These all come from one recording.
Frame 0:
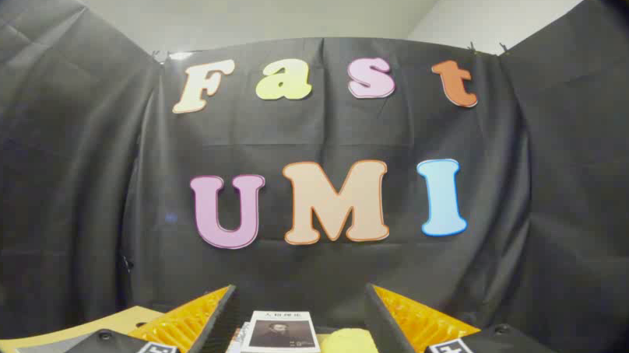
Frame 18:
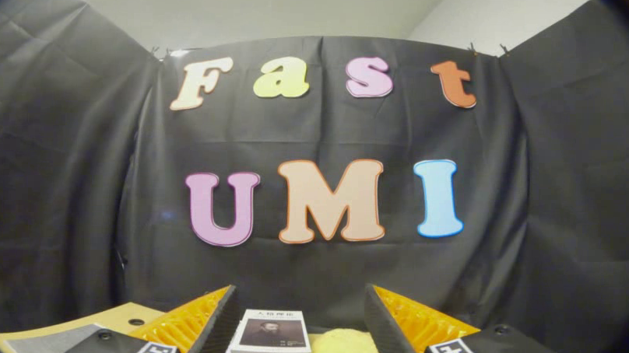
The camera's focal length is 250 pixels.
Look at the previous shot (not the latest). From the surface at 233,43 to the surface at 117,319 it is 87.8 inches.
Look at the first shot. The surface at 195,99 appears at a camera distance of 42.4 inches.
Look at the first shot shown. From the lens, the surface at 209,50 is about 46.6 inches away.
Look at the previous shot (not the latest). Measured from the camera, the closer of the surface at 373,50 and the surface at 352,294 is the surface at 352,294.
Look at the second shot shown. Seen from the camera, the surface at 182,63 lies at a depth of 45.1 inches.
